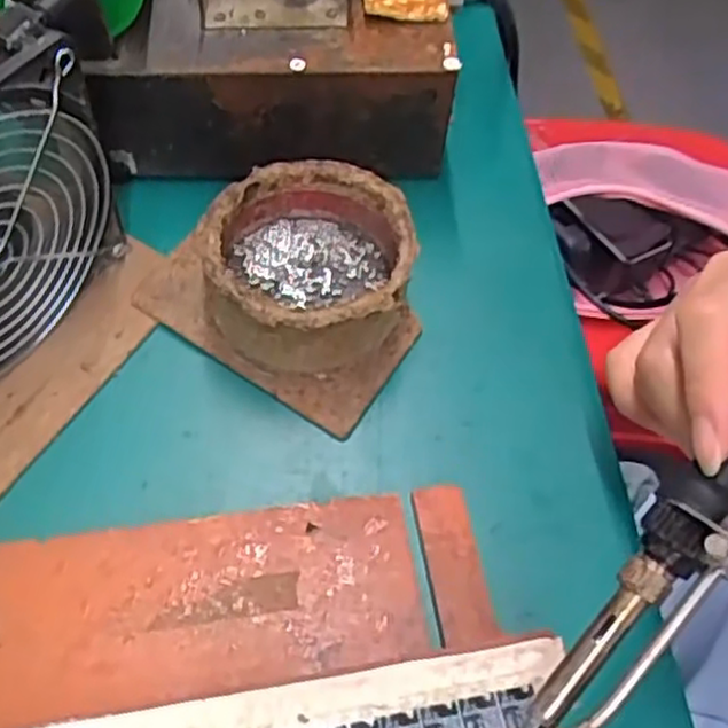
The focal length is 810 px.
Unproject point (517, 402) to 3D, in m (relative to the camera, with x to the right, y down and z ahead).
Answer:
(0.060, 0.014, 0.330)

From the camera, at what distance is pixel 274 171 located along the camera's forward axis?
329 mm

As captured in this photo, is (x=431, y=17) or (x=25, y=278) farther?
(x=431, y=17)

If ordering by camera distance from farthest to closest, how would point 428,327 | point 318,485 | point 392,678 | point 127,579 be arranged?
point 428,327
point 318,485
point 127,579
point 392,678

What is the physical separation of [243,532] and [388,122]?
0.182 metres

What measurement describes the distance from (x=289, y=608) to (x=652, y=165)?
21.73 inches

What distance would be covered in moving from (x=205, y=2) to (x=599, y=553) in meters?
0.265

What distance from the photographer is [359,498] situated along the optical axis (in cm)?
30.0

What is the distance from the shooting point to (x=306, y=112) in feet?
1.109

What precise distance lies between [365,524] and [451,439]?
49 millimetres

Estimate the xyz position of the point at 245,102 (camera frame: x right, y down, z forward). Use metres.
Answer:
(-0.050, -0.112, 0.332)

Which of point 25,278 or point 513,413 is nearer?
point 25,278

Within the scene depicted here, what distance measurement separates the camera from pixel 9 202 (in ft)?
0.861

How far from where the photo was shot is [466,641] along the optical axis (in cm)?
28.0

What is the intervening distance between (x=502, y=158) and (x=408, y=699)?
26.0 centimetres

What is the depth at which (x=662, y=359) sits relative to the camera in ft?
0.826

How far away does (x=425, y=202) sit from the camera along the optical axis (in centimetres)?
37.8

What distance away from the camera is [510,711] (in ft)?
0.785

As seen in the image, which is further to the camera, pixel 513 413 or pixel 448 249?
pixel 448 249

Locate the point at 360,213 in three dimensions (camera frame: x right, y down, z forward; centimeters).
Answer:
(-0.1, -6.6, 34.9)

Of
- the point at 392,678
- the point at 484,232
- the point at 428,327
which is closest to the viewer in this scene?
the point at 392,678

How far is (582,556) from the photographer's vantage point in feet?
0.996

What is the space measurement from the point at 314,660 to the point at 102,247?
0.184 meters
